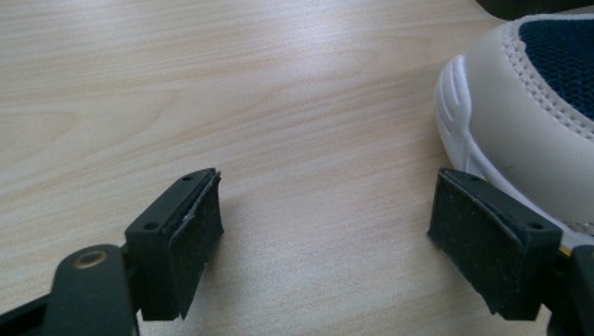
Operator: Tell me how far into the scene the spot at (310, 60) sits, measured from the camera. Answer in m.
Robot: roughly 0.146 meters
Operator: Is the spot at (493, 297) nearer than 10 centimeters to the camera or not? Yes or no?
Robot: yes
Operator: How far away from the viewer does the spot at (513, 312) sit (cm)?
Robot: roughly 6.3 centimeters
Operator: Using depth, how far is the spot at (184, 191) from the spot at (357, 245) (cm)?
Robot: roughly 6.0 centimeters
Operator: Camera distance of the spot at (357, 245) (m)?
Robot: roughly 0.104 meters
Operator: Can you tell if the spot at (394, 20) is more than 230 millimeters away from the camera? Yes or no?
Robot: no
